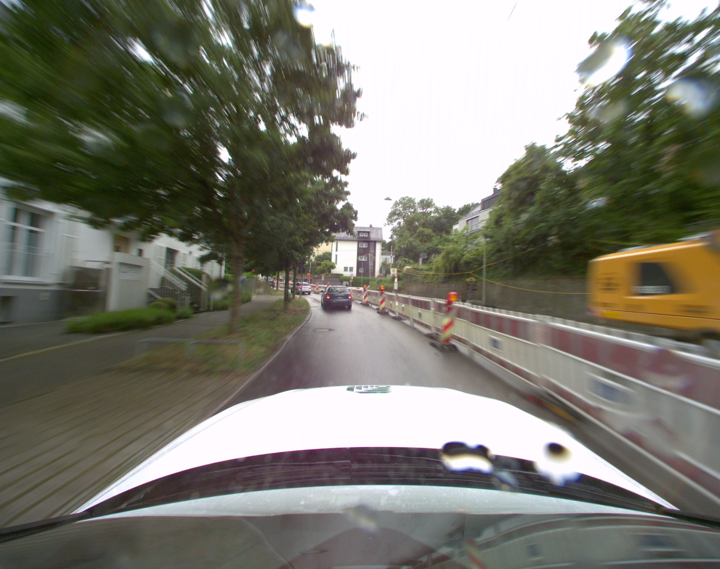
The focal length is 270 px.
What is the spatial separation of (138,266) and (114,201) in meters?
7.05

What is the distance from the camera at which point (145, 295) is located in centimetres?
1048

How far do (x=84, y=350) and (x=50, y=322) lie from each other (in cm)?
491

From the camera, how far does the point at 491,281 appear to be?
18.5 m

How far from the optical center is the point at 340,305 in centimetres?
1544

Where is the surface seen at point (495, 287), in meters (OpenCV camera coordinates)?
(8.71, 0.30, 17.93)

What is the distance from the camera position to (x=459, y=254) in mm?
21059

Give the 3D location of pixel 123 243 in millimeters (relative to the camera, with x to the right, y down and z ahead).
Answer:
(-10463, -1674, 11681)

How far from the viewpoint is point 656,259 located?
12.3 ft

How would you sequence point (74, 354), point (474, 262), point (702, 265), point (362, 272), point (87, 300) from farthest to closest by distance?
point (362, 272) → point (474, 262) → point (87, 300) → point (74, 354) → point (702, 265)

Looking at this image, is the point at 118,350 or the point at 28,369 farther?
the point at 118,350

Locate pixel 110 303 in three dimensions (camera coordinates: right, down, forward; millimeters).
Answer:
(-8598, 676, 9100)

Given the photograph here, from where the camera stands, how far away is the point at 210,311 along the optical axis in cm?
1227

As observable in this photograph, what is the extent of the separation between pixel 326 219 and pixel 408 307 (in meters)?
4.81

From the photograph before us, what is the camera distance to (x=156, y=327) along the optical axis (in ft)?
26.3

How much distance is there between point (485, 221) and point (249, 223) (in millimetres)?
16064

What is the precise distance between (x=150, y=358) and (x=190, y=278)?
29.6ft

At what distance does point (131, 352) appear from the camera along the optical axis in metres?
5.33

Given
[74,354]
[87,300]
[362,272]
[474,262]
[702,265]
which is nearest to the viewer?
[702,265]

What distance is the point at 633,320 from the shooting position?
4.11 metres

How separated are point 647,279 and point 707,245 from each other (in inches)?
31.6

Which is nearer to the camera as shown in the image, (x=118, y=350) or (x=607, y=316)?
(x=607, y=316)

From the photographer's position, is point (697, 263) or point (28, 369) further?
point (28, 369)
